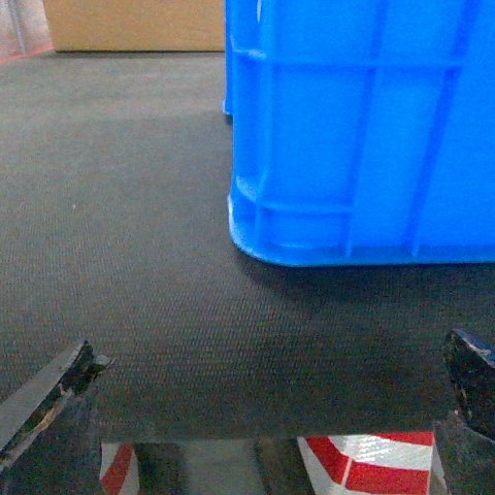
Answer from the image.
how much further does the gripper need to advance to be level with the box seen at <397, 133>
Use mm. 93mm along the approach axis.
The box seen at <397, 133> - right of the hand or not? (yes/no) Yes.
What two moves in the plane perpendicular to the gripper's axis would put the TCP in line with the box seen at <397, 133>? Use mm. The gripper should go 58mm to the right and 29mm up.
